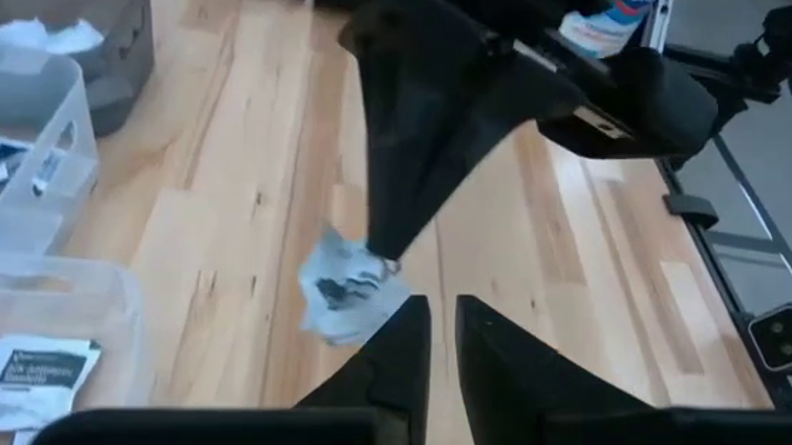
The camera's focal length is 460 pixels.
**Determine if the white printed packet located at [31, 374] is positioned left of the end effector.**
yes

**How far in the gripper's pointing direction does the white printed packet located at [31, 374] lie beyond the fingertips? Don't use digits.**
one hundred eleven millimetres

